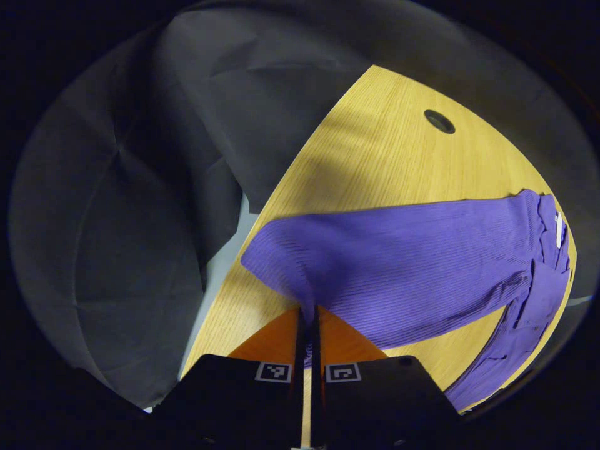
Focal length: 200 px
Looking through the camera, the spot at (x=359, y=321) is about fourteen centimetres away.
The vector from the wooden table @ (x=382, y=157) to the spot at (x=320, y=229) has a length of twelve centimetres.
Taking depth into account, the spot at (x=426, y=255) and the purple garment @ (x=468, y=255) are six centimetres apart.
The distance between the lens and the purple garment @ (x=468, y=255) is sixteen centimetres.
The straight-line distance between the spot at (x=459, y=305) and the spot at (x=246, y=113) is fifty-nine centimetres.
